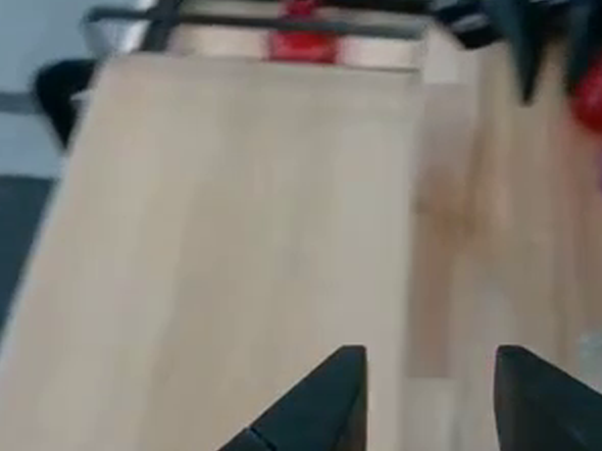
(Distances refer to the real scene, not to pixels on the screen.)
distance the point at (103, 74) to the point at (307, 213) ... 0.166 meters
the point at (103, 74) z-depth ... 0.433 meters
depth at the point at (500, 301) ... 0.491 meters
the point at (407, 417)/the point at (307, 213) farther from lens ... the point at (407, 417)
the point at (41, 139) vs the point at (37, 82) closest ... the point at (37, 82)
